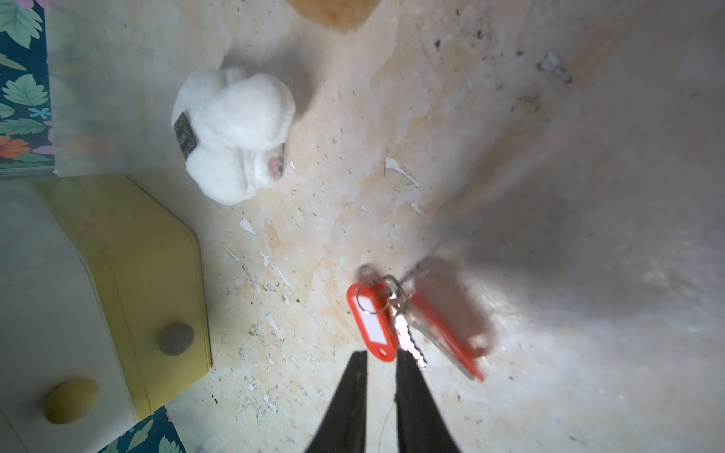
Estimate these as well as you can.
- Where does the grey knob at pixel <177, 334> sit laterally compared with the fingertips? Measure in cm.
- For the grey knob at pixel <177, 334>: 19.9 cm to the left.
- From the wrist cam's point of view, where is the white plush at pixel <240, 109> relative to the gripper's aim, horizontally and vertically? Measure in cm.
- Go 6.1 cm to the left and 7.9 cm up.
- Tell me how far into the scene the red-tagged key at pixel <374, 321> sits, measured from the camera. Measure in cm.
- Depth: 14.1 cm.
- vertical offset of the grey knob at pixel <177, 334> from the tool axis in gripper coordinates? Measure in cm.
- In the tool frame, the vertical correction needed to align with the grey knob at pixel <177, 334> is 12.0 cm down.
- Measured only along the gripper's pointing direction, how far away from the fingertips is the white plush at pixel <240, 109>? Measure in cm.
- The white plush at pixel <240, 109>: 5.9 cm.
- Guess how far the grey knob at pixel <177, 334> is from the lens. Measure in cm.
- It's roughly 25.4 cm from the lens.
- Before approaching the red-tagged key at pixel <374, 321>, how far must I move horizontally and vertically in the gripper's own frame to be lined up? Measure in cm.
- The sideways and vertical offset from the gripper's axis to the red-tagged key at pixel <374, 321> is 0.1 cm to the left and 2.2 cm down.
